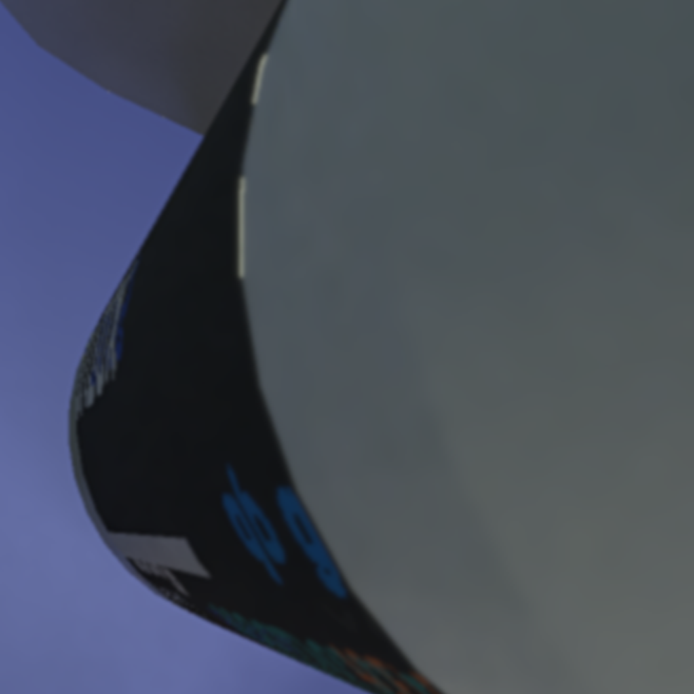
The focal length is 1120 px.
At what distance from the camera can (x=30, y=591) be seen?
0.497ft

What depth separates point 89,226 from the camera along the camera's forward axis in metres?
0.161

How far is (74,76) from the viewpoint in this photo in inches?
6.46

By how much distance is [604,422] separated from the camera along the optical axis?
0.029 metres

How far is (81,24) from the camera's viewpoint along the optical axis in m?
0.150

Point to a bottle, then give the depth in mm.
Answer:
(595, 321), 29 mm

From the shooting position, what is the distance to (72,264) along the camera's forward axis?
0.160 meters
